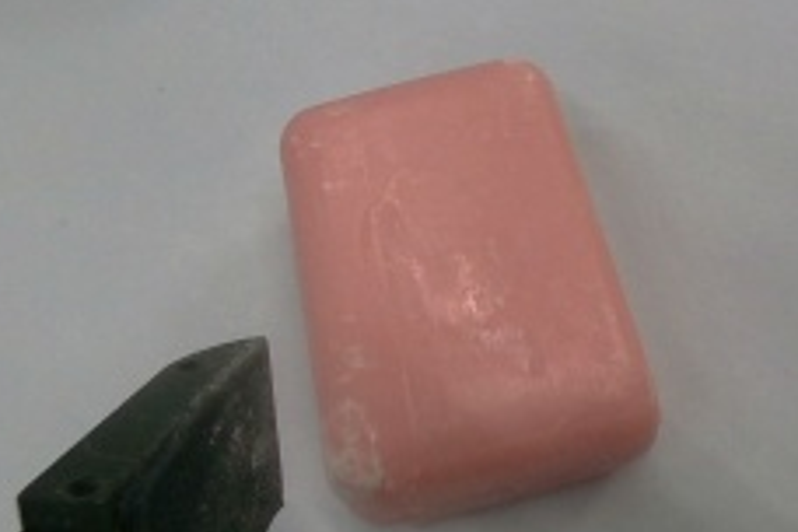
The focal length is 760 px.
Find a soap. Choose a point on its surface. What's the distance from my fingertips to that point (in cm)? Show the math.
Where the fingertips would meet: at (576, 383), depth: about 11.2 cm
Soap: at (477, 358), depth: about 11.6 cm
Forward = object depth - fingertip depth = 11.6 - 11.2 = 0.4 cm
Right of the fingertips: about -1.5 cm
Down from the fingertips: about -0.3 cm
Straight-line distance = sqrt(forward^2 + right^2 + down^2) = sqrt(0.4^2 + (-1.5)^2 + (-0.3)^2) = 1.6 cm
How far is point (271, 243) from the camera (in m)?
0.159
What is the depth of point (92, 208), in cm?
16.7
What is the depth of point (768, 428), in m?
0.136
